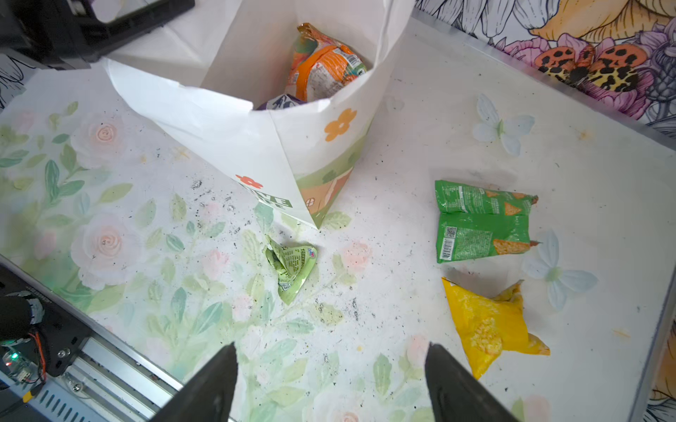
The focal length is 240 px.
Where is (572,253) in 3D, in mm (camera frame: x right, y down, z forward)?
(390, 44, 381)

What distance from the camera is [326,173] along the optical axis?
0.679 ft

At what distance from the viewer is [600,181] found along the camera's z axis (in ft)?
1.312

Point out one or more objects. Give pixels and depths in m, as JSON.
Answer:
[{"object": "orange-white snack", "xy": [321, 69], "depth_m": 0.267}, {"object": "yellow packet", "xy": [490, 325], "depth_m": 0.285}, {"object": "mat", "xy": [219, 204], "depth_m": 0.387}, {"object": "small pale green packet", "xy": [290, 266], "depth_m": 0.335}]

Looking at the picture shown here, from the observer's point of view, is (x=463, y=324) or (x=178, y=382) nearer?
(x=463, y=324)

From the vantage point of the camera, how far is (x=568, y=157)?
406mm

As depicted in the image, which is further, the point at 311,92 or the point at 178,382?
the point at 178,382

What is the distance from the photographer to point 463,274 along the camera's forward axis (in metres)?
0.374

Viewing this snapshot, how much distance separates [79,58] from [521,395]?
0.574 meters

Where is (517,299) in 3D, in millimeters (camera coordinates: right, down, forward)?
(247, 94, 313)

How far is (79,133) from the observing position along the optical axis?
1.329 ft

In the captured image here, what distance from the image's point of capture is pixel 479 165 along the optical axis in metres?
0.402

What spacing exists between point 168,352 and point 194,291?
0.288 feet

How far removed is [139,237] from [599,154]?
77.9 centimetres

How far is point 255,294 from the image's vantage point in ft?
1.200

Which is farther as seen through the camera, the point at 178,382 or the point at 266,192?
the point at 178,382

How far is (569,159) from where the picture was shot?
406mm

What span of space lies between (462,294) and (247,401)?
0.335 meters
